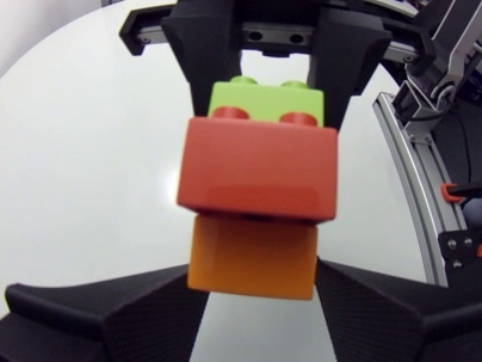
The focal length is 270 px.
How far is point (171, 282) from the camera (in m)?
0.09
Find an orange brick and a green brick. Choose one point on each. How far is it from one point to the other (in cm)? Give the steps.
Orange brick: at (252, 256), depth ≈ 6.6 cm
Green brick: at (267, 102), depth ≈ 7.2 cm
Difference in the image plane ≈ 4.1 cm
Depth difference = 7.2 - 6.6 = 0.6 cm
Straight-line distance = √(difference in the image plane² + depth difference²) = √(4.1² + 0.6²) = 4.1 cm
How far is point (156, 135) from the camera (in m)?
0.36
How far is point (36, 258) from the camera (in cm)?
24.4
